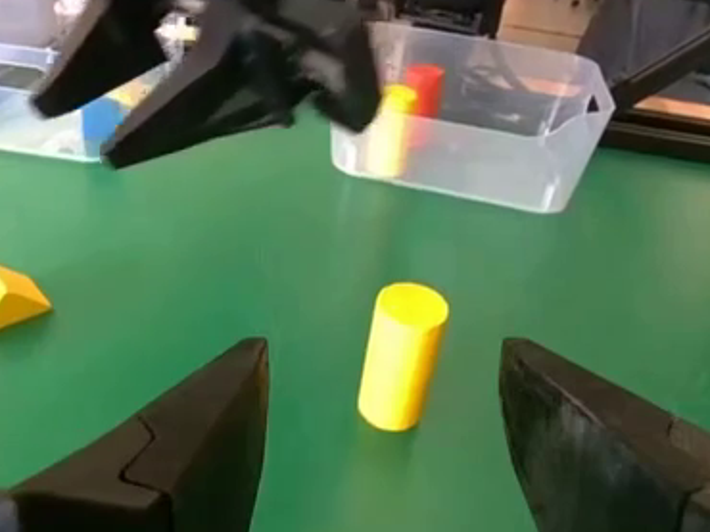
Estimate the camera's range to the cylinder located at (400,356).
Approximately 0.247 metres
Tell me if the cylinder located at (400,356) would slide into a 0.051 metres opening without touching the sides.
Yes
